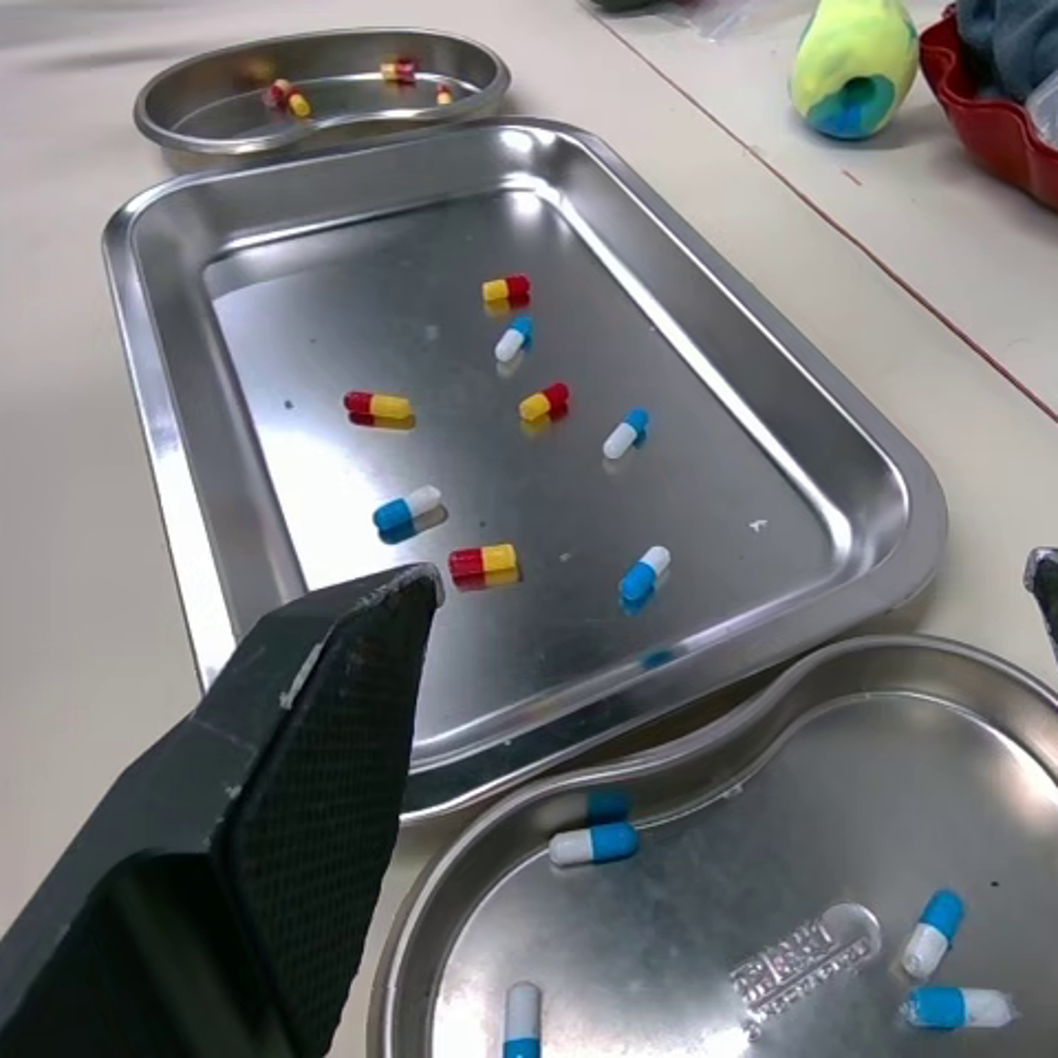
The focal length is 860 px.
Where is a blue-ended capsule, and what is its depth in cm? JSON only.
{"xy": [422, 501], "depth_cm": 26.8}
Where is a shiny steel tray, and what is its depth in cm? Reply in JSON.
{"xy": [281, 287], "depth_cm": 34.4}
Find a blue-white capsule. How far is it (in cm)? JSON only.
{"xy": [607, 843], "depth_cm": 19.7}
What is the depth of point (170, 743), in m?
0.06
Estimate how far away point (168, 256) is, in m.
0.34
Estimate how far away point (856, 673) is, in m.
0.22
